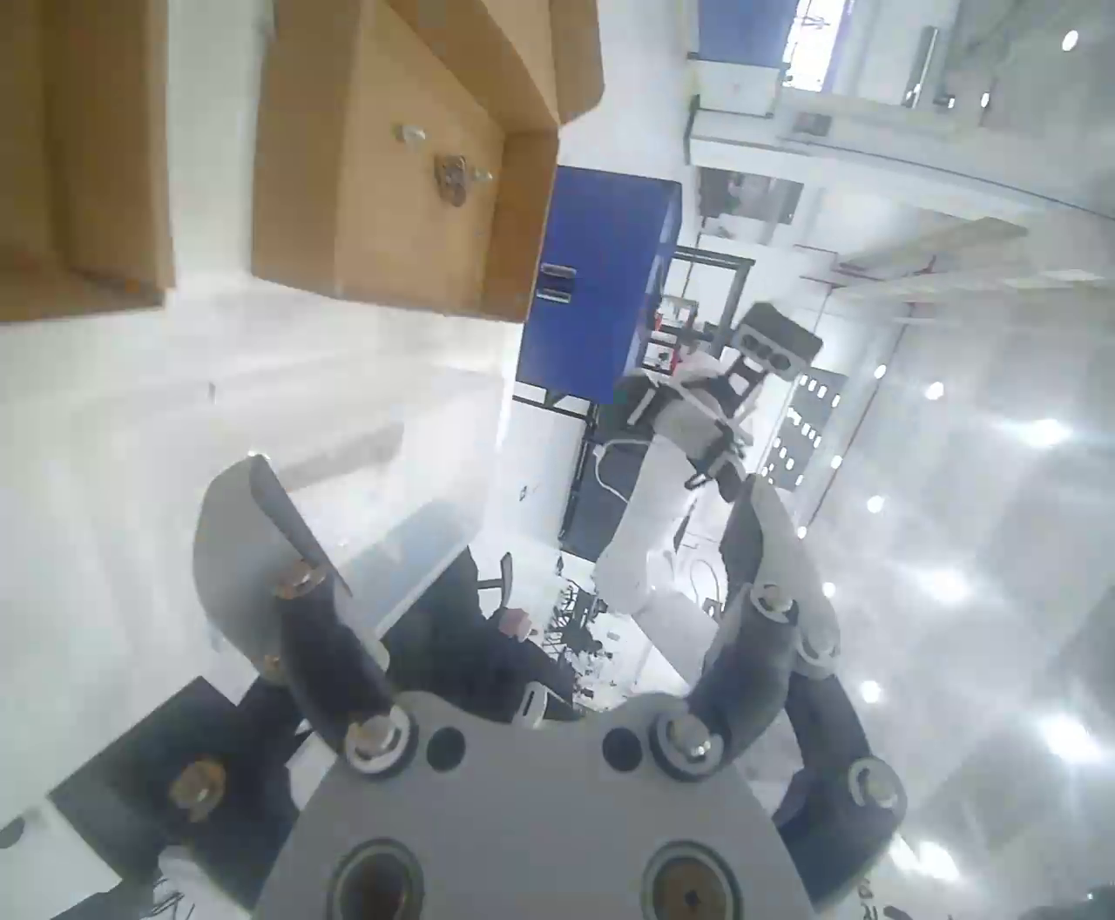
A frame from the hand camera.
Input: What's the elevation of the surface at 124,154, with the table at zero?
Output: 2.1 inches
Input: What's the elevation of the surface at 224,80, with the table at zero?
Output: 0.0 inches
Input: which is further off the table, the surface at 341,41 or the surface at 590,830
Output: the surface at 590,830
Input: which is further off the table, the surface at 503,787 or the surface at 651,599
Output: the surface at 651,599
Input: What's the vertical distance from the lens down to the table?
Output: 10.3 inches
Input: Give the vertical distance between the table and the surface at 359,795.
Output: 9.4 inches
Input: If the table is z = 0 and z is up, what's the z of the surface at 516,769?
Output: 10.1 inches
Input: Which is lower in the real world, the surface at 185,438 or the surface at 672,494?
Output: the surface at 185,438
